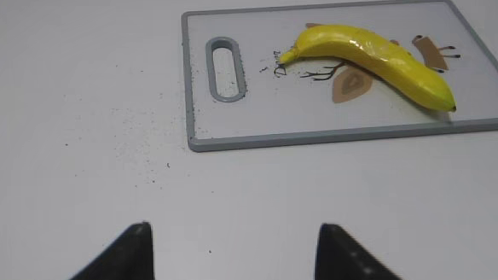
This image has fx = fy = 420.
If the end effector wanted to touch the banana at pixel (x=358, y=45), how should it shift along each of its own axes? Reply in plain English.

Estimate: 0.138 m to the right, 0.013 m up and 0.364 m forward.

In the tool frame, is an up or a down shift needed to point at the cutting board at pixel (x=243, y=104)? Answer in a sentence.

To aim directly at the cutting board at pixel (x=243, y=104), the end effector must shift, in its own frame, down.

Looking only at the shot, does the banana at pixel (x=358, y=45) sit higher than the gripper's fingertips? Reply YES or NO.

YES.

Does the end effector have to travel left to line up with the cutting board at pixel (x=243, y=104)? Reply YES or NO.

NO

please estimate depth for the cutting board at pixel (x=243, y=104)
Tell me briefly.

Depth: 0.448 m.

